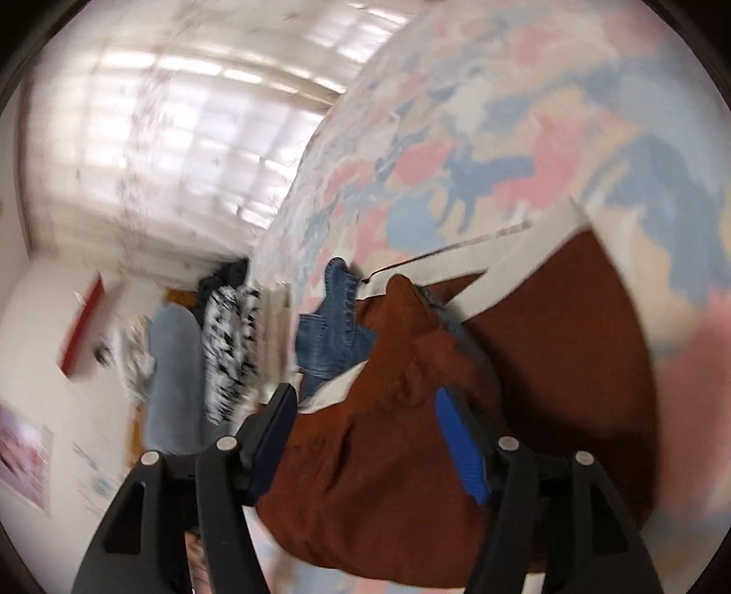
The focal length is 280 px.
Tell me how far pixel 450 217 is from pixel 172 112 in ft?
4.39

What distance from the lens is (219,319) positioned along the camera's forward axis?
1.876 feet

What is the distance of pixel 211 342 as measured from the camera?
0.63m

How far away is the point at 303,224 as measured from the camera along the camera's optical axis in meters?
0.68

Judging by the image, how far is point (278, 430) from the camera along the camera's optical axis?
8.7 cm

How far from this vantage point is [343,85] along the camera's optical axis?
88.4 cm

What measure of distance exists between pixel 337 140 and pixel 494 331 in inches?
28.18

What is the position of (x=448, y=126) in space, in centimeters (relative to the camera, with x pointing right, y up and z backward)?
(10.1, 23.4, -28.0)

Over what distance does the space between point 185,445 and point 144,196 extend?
1.24 m

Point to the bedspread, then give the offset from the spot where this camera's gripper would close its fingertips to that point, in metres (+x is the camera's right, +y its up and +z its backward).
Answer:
[502, 114], offset (0.139, 0.242, -0.078)

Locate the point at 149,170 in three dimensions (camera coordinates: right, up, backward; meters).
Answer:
(-1.104, 0.732, -0.953)

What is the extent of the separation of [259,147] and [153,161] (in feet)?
1.88

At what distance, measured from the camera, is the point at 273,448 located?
82 mm

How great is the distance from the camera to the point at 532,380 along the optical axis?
139mm

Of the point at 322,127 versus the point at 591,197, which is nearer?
the point at 591,197

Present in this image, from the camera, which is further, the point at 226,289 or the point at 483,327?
the point at 226,289

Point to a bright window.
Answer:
(197, 128)

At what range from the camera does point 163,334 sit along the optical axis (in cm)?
89.3

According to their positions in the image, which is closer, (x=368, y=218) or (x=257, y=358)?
(x=368, y=218)
